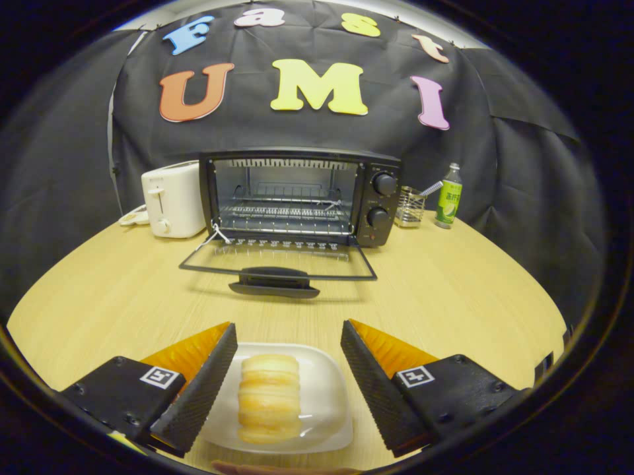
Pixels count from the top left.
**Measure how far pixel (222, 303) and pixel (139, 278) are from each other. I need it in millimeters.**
164 millimeters

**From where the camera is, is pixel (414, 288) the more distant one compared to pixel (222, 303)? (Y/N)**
Y

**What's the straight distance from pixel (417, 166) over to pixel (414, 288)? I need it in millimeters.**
637 millimeters

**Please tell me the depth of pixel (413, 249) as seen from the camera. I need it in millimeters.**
420 millimeters

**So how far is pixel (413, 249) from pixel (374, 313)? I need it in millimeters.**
225 millimeters

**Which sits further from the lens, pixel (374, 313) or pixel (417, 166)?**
pixel (417, 166)

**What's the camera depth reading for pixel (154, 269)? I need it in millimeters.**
276 millimeters

